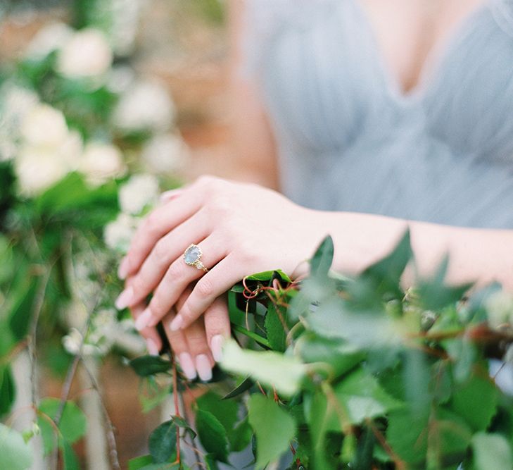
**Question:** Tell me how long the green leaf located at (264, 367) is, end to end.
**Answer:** ~50 mm

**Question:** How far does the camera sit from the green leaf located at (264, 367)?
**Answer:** ~503 mm

